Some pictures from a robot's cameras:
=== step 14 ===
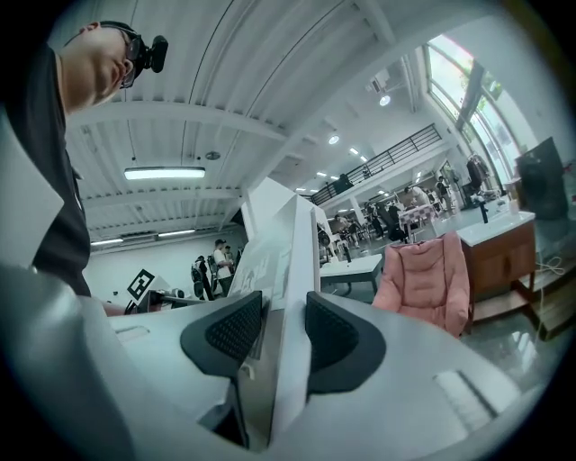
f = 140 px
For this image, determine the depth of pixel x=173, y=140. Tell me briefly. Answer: The depth is 4.4 feet.
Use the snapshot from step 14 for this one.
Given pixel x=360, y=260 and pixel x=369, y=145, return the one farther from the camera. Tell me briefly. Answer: That's pixel x=369, y=145.
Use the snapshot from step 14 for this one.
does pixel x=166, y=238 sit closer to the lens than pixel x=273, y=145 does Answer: No.
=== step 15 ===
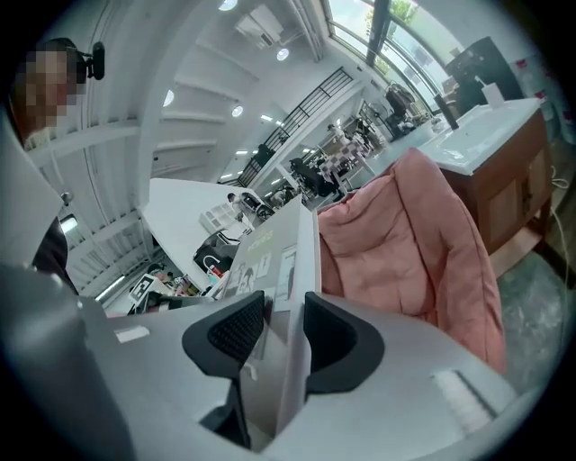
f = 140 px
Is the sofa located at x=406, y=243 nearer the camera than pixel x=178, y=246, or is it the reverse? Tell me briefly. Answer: The sofa located at x=406, y=243, it seems.
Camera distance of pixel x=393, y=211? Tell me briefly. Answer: About 1.3 feet from the camera.
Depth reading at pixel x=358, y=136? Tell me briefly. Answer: Depth: 15.4 feet.
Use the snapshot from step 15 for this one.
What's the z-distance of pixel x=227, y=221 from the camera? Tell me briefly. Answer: Pixel x=227, y=221 sits about 11.8 feet away.
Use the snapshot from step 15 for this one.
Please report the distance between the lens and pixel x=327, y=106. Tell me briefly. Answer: 14.1 feet.
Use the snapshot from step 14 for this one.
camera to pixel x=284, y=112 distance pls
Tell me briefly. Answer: Depth: 5.2 feet.
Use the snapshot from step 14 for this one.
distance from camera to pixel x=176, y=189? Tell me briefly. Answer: 7.7 feet or so.
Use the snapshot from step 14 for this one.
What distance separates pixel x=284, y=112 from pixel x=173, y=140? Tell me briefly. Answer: Best guess: 5.2 feet.
